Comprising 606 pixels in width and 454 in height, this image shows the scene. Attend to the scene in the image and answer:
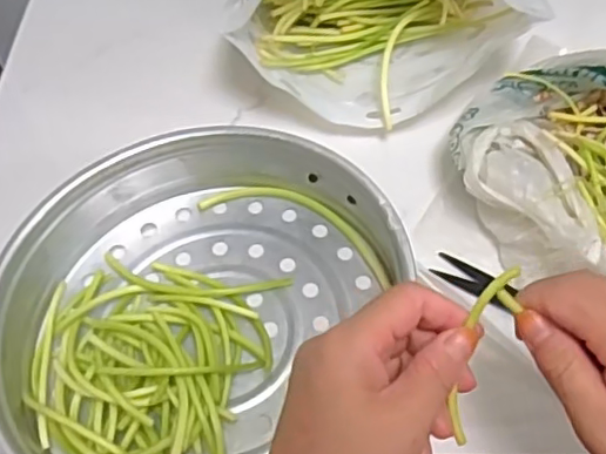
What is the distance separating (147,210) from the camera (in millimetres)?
535

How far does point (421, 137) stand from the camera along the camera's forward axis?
55.3 centimetres

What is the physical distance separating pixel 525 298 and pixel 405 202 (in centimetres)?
23.5

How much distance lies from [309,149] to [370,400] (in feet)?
0.79

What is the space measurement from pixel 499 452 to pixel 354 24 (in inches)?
14.85

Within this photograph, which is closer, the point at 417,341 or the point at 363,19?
the point at 417,341

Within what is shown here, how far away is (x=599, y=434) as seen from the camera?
0.27m

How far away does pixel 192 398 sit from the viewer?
0.42 meters

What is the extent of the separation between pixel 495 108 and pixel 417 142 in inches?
2.98

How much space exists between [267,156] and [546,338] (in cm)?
27.5

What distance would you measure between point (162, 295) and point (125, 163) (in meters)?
0.10

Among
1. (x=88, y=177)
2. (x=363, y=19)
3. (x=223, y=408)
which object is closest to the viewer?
(x=223, y=408)

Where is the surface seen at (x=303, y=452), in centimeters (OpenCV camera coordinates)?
(0.1, 8.7, 26.8)

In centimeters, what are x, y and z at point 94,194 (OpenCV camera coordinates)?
(-14.3, -2.3, 49.3)

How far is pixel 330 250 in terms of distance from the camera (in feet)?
1.65

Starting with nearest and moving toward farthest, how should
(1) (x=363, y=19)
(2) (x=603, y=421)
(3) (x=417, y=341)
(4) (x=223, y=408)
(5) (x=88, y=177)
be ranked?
(2) (x=603, y=421), (3) (x=417, y=341), (4) (x=223, y=408), (5) (x=88, y=177), (1) (x=363, y=19)

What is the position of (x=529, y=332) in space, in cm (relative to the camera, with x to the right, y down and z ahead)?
(9.8, 4.6, 29.0)

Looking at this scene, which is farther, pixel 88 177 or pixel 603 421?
pixel 88 177

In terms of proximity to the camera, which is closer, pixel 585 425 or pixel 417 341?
pixel 585 425

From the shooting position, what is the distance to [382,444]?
0.27m

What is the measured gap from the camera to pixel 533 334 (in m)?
0.29

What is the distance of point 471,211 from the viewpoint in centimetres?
50.6

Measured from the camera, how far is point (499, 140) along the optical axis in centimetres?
49.7
